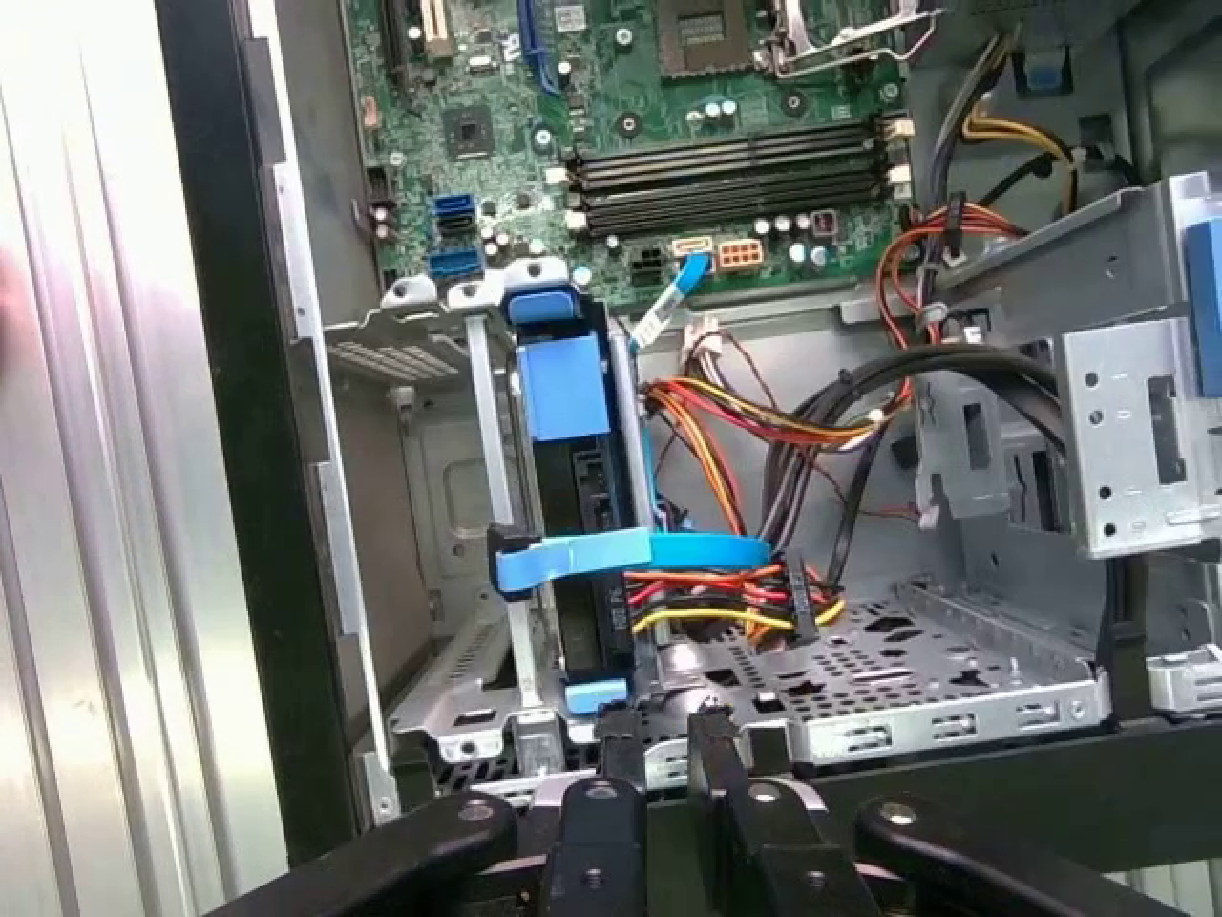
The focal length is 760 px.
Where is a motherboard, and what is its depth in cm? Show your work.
Position in the image: (621, 138)
Edges: (363, 155), (905, 155)
Span in pixels = 905 - 363 = 542 px
Actual span ≈ 24.4 cm
Depth = focal length * actual span / span in pixels = 760 * 24.4 / 542 = 34.2 cm
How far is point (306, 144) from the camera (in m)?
0.271
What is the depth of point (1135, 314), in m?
0.220
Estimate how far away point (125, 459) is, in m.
0.364
